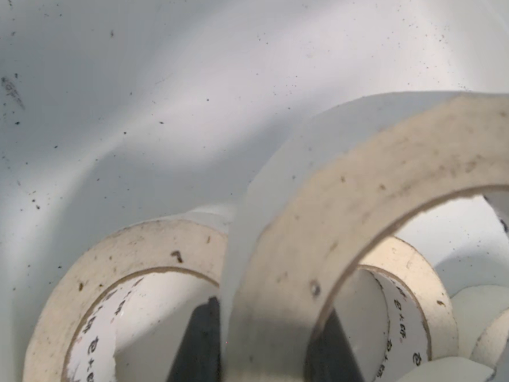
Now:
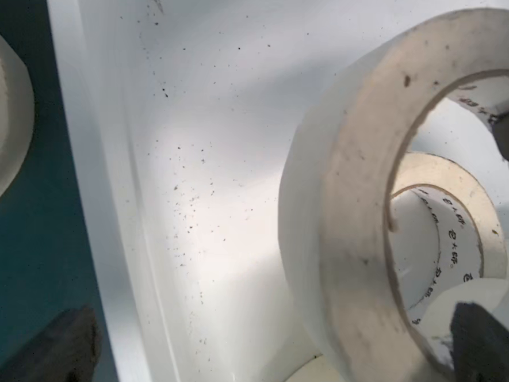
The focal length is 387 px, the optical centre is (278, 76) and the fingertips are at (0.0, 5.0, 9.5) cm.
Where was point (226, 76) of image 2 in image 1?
[113, 168]
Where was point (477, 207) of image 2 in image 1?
[416, 279]
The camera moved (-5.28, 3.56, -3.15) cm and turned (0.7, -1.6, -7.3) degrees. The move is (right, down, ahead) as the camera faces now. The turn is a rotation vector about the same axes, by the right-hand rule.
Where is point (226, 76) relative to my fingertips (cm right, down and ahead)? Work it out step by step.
In image 1: (113, 168)
Lens distortion: small
With the camera's turn undone = (113, 168) rotated by (-0.7, 1.6, 7.3) degrees = (115, 151)
Parallax in x = 115 - 226 = -111 px
Pixels from centre = 115 - 278 = -163 px
Depth = (focal length * move right - pixels from centre * move ahead) / parallax = (387 * (-5.28) - (-163) * (-3.15)) / (-111) = (-2043.36 - 513.45) / (-111) = -2556.81 / (-111) = 23.0 cm
Right of the camera = (x - centre x) * depth / focal length = (226 - 278) * 23.0 / 387 = -3.1 cm
Down from the camera = (y - centre y) * depth / focal length = (76 - 76) * 23.0 / 387 = 0.0 cm
From the fingertips = (right, down, depth) - fingertips = (-3.1, 0.0, 23.0) - (0.0, 5.0, 9.5) = (-3.1, -5.0, 13.5) cm
Is that point where the fingertips would close? no
